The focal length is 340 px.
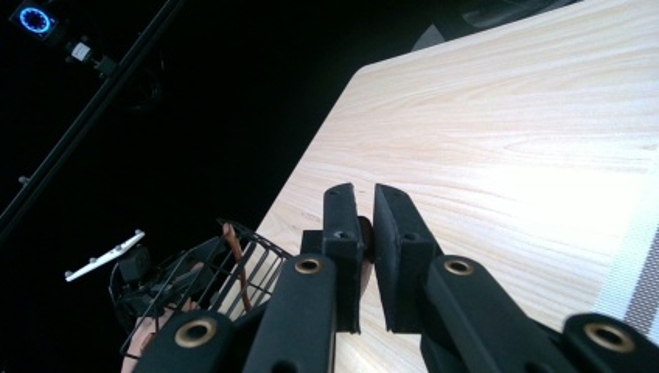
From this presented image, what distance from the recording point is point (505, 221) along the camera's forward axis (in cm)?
27.5

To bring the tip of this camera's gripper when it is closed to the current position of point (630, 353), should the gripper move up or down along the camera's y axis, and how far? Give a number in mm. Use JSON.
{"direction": "down", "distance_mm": 17}

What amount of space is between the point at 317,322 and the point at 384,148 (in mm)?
419

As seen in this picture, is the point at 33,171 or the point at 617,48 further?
the point at 33,171

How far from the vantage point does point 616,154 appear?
0.24 m

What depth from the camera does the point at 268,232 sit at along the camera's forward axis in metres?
0.58

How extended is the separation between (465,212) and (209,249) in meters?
0.35

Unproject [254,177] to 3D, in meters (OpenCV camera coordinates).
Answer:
(-0.269, -0.030, 1.217)

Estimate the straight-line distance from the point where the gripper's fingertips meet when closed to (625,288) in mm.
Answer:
196

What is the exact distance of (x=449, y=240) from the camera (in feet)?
1.00

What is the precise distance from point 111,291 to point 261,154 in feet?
2.78

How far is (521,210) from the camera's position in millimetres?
271

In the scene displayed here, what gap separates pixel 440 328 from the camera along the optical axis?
66 mm

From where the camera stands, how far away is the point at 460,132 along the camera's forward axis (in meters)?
0.37

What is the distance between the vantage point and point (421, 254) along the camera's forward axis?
7.3 centimetres

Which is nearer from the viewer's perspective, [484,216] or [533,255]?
[533,255]

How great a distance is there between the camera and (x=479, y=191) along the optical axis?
1.017ft

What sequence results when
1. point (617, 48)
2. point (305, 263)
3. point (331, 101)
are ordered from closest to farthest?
point (305, 263), point (617, 48), point (331, 101)

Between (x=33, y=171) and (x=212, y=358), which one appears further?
(x=33, y=171)

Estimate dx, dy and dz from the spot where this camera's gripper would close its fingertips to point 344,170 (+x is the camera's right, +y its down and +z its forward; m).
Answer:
(0.014, -0.031, 0.393)

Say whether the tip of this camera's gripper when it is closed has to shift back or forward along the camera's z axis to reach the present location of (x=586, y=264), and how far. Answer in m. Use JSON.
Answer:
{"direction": "forward", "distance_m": 0.106}

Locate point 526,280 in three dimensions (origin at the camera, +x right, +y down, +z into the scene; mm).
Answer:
(141, 67, 240)

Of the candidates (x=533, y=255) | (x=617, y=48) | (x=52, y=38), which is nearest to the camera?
(x=533, y=255)

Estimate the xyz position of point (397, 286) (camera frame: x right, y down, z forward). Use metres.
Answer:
(0.015, 0.022, 0.075)

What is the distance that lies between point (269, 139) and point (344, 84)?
1.272ft

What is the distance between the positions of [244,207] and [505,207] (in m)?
1.04

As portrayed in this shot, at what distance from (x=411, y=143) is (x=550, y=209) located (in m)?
0.19
